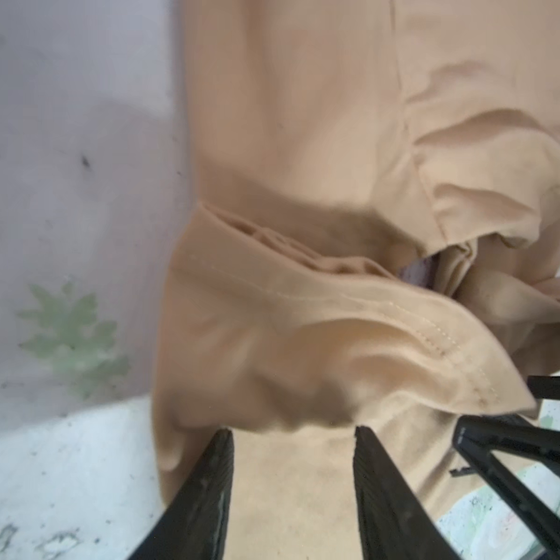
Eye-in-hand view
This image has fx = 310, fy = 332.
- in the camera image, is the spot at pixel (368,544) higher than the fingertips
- No.
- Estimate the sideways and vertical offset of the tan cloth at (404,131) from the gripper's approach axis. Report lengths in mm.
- It's 33 millimetres right and 80 millimetres up.
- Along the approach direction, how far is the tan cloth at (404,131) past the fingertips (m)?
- Looks like 0.037 metres.
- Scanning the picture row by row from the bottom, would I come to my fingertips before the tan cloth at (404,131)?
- Yes.
